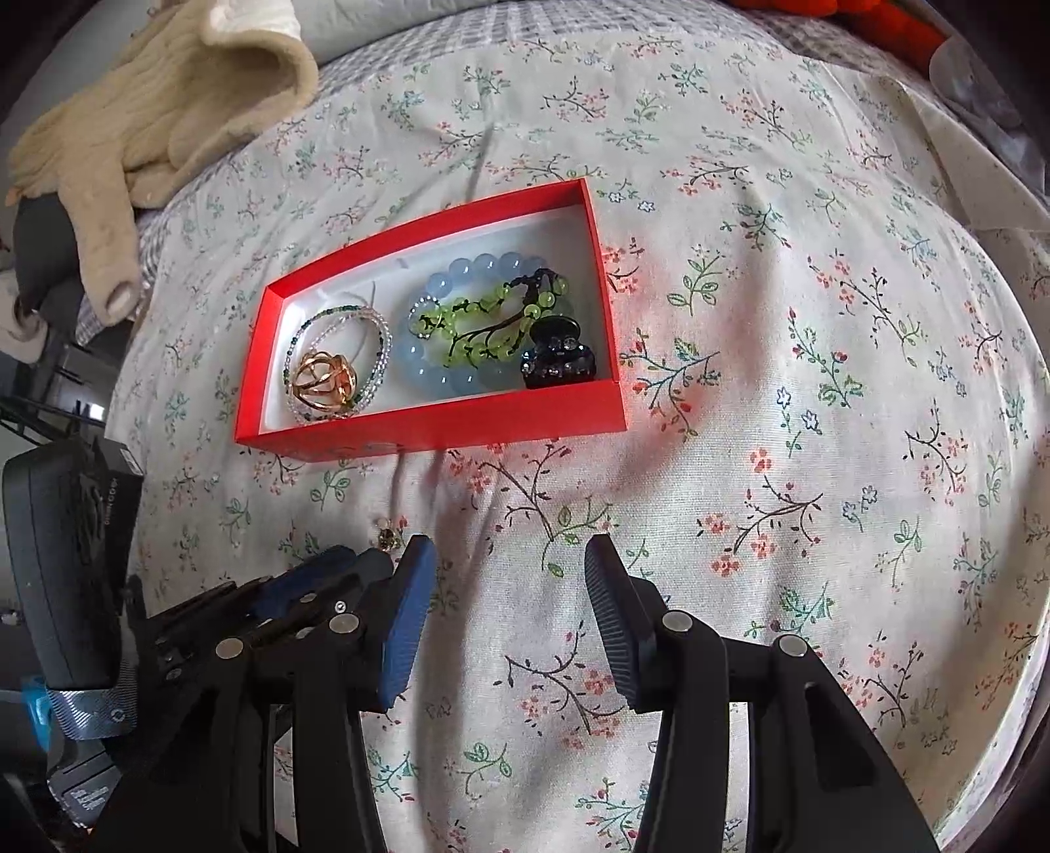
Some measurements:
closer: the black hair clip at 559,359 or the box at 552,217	The black hair clip
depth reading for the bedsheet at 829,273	15.2 centimetres
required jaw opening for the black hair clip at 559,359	2.1 centimetres
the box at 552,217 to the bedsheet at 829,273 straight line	15.2 centimetres
